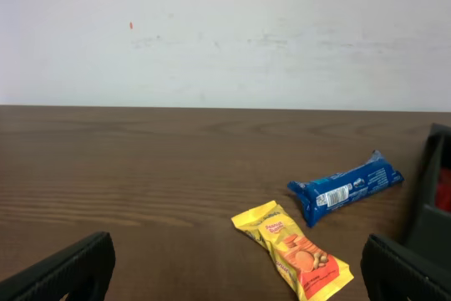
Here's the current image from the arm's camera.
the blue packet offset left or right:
Right by 10.9 cm
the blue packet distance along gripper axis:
19.0 cm
